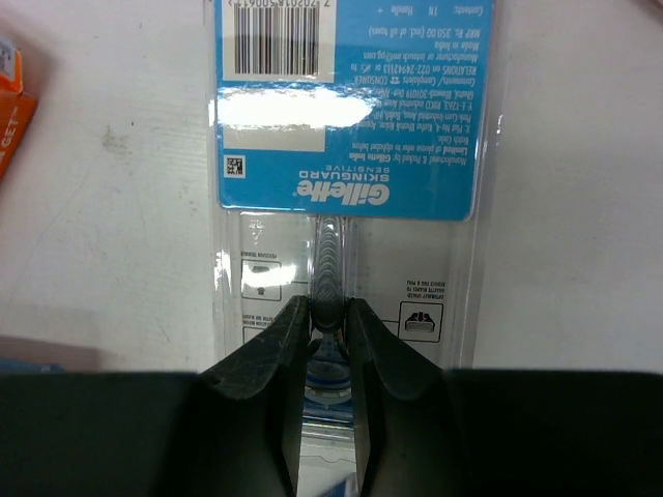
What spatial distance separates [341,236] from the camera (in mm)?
138

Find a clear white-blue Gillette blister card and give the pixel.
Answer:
(348,124)

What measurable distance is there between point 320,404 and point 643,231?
7.71 inches

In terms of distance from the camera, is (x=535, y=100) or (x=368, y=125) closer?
(x=368, y=125)

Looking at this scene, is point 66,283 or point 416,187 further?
point 66,283

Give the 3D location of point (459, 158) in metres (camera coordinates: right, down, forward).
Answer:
(0.038, -0.026, 0.119)

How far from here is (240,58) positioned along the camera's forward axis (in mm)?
120

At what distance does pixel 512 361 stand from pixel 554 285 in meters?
0.050

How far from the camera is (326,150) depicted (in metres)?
0.123

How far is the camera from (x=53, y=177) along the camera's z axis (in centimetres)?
24.3

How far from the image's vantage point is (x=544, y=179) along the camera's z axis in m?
0.216

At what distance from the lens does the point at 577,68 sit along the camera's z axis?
206mm

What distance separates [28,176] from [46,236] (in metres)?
0.037

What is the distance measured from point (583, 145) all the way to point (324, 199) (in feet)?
0.539

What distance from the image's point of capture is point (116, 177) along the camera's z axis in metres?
0.239

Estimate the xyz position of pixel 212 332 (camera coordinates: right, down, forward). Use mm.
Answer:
(-71, 53, 250)

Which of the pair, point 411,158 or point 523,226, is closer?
point 411,158

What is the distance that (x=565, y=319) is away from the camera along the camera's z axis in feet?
0.747
